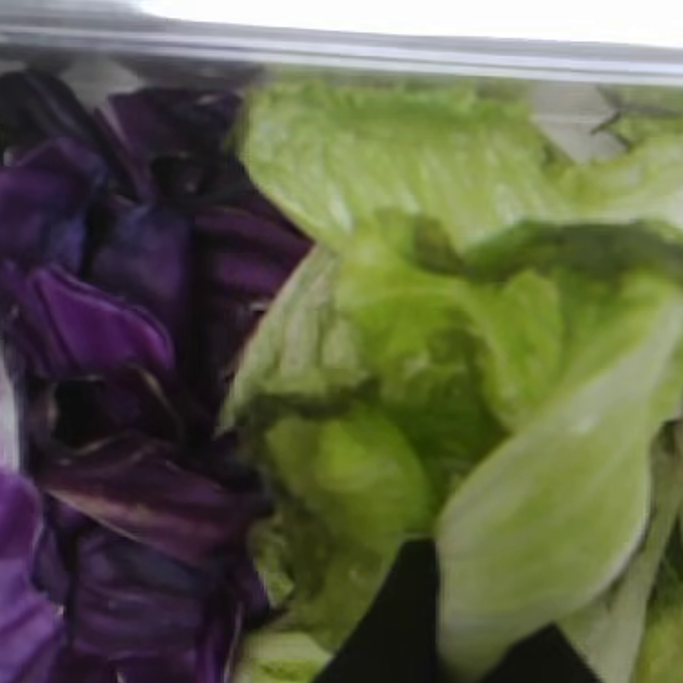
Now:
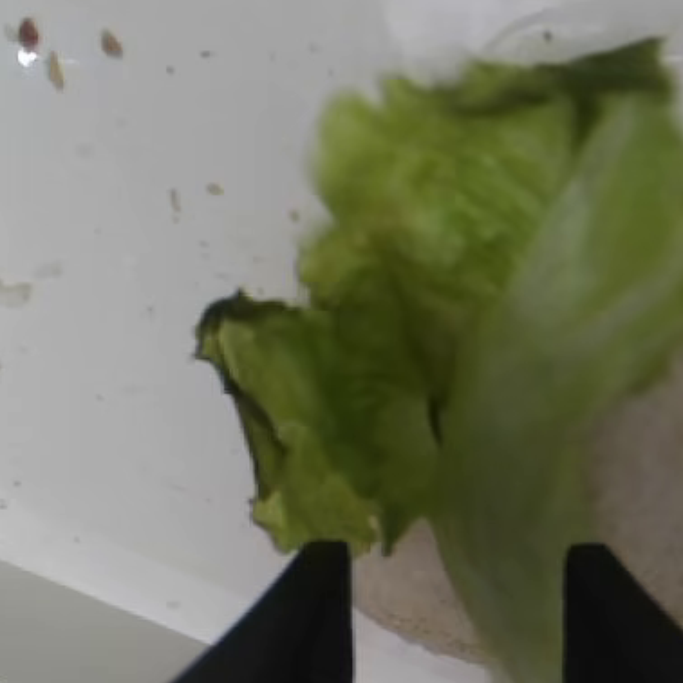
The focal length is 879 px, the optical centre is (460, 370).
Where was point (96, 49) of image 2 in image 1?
out of view
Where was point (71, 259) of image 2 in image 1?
out of view
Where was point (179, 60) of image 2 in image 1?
out of view
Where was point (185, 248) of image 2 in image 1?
out of view
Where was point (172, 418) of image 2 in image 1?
out of view
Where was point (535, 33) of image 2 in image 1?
out of view
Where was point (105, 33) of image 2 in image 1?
out of view
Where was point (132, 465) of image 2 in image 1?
out of view
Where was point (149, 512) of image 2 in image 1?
out of view
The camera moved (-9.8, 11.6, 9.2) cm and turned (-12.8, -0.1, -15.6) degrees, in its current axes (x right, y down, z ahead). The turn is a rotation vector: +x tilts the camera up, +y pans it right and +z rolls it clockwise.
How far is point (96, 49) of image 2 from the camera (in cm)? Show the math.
Match in image 1: out of view, so can't triangulate
Estimated depth ≈ 15.2 cm
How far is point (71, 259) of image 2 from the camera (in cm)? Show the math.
Match in image 1: out of view, so can't triangulate
Estimated depth ≈ 17.0 cm
